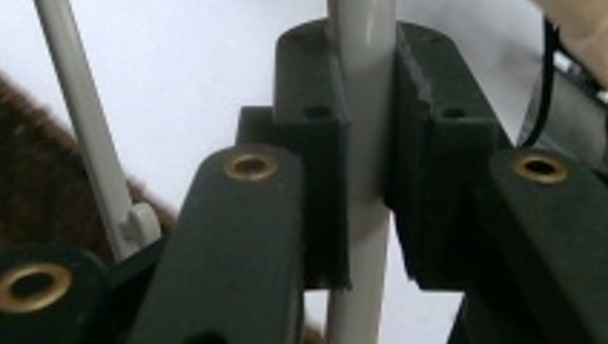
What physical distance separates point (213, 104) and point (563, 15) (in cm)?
31.6

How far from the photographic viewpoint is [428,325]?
406mm

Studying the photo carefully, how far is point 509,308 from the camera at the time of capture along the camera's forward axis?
8.1 centimetres

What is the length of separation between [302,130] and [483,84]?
514 mm

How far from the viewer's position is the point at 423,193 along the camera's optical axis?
0.291 feet

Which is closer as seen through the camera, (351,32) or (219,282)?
(219,282)

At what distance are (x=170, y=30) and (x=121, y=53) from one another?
0.144ft

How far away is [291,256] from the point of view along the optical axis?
65 mm

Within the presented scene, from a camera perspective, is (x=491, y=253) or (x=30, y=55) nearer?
(x=491, y=253)

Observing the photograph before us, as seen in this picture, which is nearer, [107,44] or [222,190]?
[222,190]

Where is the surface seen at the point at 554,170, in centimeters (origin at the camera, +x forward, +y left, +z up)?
(8.0, -3.3, 0.0)

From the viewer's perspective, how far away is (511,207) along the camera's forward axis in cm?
7.3

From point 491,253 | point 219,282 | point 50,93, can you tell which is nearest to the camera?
point 219,282

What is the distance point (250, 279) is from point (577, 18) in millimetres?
534

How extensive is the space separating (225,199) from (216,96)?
0.362m

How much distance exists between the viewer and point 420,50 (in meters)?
0.104

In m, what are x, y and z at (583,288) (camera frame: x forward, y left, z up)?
(0.060, -0.027, -0.011)

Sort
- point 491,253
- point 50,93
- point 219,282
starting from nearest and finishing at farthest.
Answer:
point 219,282
point 491,253
point 50,93

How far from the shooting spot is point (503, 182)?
7.7cm

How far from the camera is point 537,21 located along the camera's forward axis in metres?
0.669

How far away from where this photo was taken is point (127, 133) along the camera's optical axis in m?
0.385

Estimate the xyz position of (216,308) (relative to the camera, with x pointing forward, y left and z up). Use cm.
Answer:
(5.9, 0.8, -1.2)
